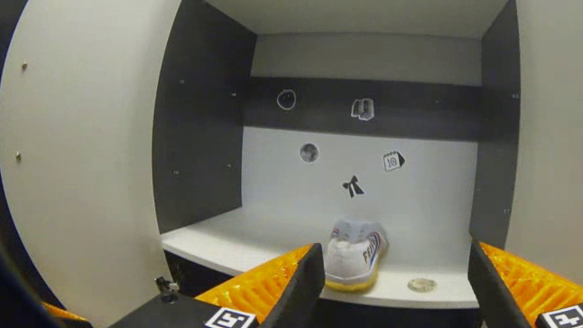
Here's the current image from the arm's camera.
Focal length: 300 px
closer one (pixel [314, 178], pixel [485, 176]) = pixel [485, 176]
pixel [365, 206] depth estimate = 55 cm
pixel [350, 248] z distance from camera = 31 cm
